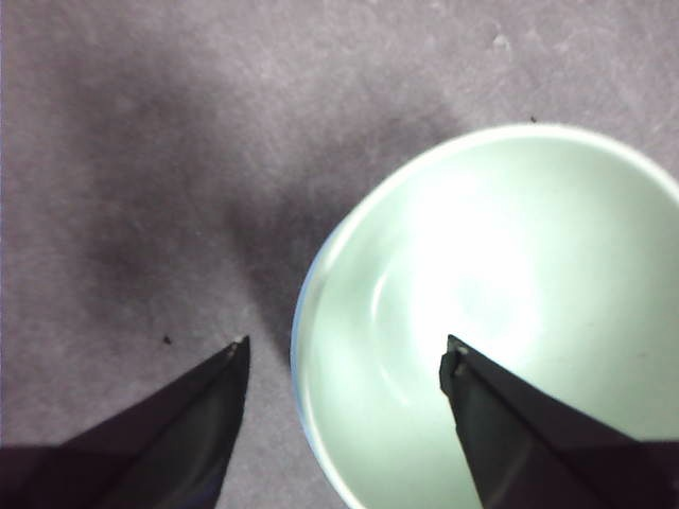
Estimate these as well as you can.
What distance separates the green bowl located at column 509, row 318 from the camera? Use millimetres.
About 229 mm.
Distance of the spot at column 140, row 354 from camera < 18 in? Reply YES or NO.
YES
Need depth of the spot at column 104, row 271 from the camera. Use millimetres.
The camera is 210 mm from the spot at column 104, row 271.
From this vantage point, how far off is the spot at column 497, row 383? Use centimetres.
I'd estimate 10 cm.
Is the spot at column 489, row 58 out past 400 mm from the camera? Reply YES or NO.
NO
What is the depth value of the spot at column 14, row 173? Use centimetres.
That's 21 cm.
